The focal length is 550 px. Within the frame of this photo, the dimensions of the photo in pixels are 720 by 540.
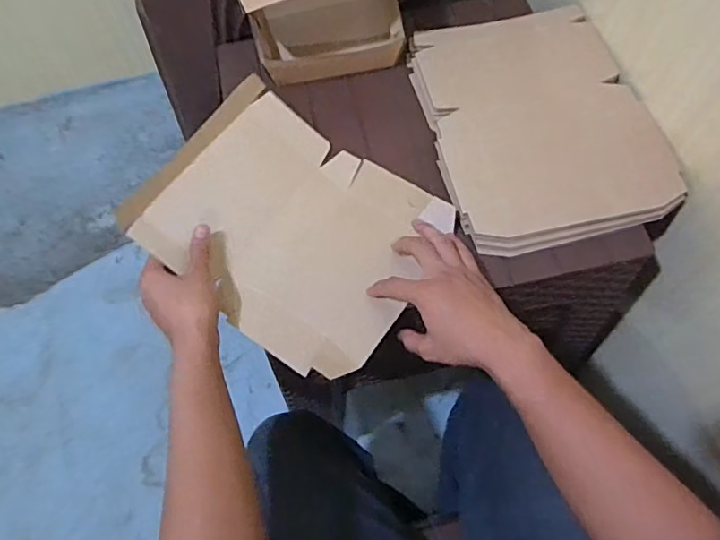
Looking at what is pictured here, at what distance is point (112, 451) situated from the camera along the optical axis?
1137 mm

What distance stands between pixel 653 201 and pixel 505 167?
167 millimetres

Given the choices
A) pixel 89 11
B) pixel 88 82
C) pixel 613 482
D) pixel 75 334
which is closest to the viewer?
pixel 613 482

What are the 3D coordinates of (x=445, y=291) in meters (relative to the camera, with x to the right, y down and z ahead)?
(0.080, 0.020, 0.519)

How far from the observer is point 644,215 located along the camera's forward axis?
62.0 centimetres

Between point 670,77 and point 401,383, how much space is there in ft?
2.524

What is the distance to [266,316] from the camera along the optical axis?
597 millimetres

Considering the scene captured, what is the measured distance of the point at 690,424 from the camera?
2.413 ft

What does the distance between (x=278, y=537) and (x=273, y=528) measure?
0.41 inches

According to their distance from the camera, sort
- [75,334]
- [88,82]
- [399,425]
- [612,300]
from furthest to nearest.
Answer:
[88,82] → [75,334] → [399,425] → [612,300]

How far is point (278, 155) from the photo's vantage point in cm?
67.5

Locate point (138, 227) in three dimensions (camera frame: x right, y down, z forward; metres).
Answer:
(-0.240, -0.047, 0.605)

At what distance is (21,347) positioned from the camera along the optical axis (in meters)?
1.292

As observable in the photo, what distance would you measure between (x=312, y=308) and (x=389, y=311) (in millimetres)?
85

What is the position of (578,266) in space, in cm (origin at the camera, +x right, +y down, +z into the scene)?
(24.2, -0.4, 61.3)

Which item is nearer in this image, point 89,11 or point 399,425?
point 399,425

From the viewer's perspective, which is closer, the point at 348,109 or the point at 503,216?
the point at 503,216

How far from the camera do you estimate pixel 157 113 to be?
1.513 meters

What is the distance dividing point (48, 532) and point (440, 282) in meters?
1.025

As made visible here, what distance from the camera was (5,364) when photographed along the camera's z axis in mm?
1276

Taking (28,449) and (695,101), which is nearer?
(695,101)

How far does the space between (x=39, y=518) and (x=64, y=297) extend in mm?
481

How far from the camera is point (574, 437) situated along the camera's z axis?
17.54 inches
